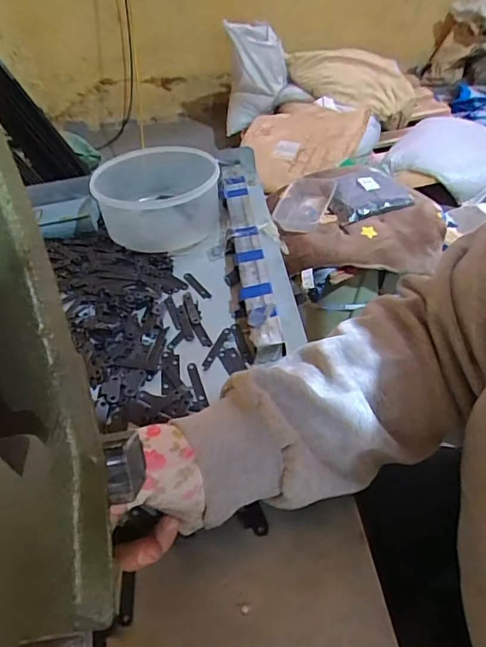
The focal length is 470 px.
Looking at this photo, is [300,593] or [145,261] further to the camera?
[145,261]

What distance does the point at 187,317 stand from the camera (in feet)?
1.590

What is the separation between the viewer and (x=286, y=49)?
2.121m

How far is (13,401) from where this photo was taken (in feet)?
0.466

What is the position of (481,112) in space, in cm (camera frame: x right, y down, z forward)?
(107.7, -95.6, 213.6)

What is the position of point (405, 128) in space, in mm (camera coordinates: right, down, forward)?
(730, -880, 2129)

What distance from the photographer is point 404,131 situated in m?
2.102

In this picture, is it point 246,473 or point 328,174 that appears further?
point 328,174

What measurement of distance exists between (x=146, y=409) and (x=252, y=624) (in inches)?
7.27

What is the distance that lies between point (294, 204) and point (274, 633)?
3.023 feet

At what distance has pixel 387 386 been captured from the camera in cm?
33.3

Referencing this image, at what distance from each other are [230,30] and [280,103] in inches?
15.44

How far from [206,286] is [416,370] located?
0.828ft

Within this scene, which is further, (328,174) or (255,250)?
(328,174)

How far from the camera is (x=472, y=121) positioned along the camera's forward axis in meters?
2.124

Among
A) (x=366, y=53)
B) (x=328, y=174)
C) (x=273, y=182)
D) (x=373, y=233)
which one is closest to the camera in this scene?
(x=373, y=233)

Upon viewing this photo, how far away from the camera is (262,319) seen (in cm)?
44.3

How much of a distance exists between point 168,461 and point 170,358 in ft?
0.596

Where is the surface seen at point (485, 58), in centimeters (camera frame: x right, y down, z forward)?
(122.5, -133.9, 238.8)

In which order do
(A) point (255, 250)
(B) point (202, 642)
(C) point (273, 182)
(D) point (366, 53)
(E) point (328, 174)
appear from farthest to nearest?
(D) point (366, 53)
(C) point (273, 182)
(E) point (328, 174)
(A) point (255, 250)
(B) point (202, 642)

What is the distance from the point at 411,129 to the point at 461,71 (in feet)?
2.122

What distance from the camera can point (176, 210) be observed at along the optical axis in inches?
24.18

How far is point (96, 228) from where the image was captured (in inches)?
24.28
